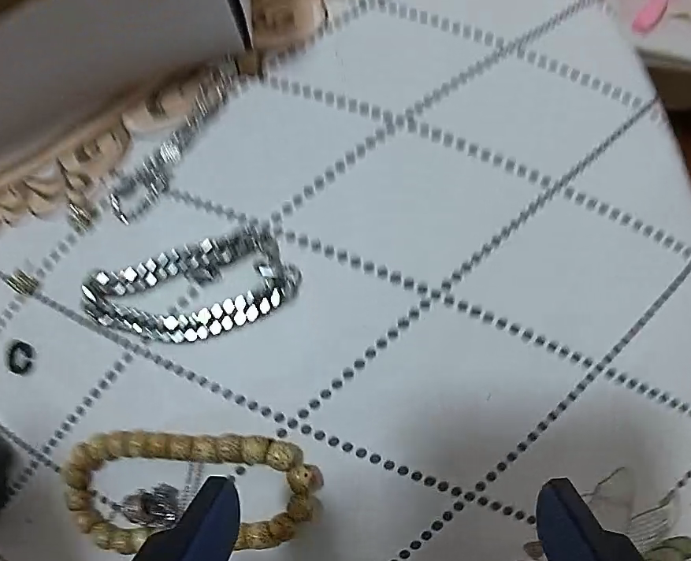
how far away is the empty white cardboard box at x=76, y=35 from the camera in this shot
=> approx. 5.8 in
Could you estimate how far the surface at x=625, y=211 is from the camera?
=> approx. 6.3 in
Report the point-to-point distance between the empty white cardboard box at x=76, y=35 and the surface at x=38, y=49.
=> approx. 0.7 in
depth from camera for the surface at x=489, y=479
=> approx. 5.6 in
how much farther is the surface at x=376, y=65 compared to the surface at x=219, y=398
=> approx. 1.1 in
how far between the surface at x=94, y=347 and the surface at x=219, y=398
=> approx. 2.2 in
What is the distance between the surface at x=565, y=109 and the surface at x=489, y=479, measured point to point?
=> approx. 5.7 in
